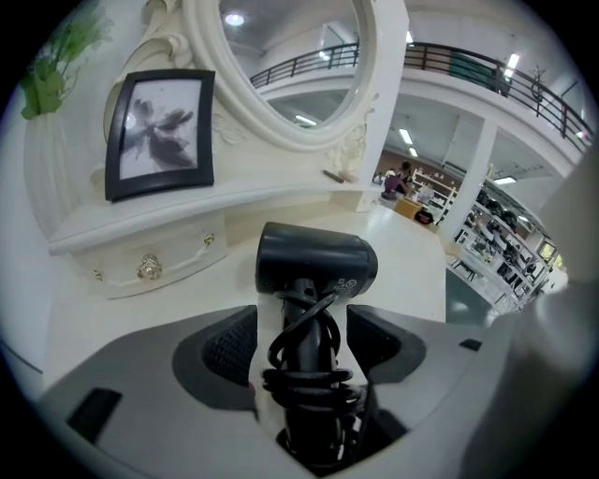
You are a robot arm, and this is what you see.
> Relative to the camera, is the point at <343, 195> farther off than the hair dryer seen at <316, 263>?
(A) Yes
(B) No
(A)
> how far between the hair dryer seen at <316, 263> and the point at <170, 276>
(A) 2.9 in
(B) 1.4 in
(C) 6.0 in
(C)
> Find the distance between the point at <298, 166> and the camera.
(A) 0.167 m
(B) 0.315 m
(B)
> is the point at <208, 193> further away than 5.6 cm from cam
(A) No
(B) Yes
(B)
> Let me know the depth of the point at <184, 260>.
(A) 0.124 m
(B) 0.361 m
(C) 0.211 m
(A)
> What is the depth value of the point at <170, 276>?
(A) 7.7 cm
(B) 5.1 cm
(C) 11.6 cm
(C)
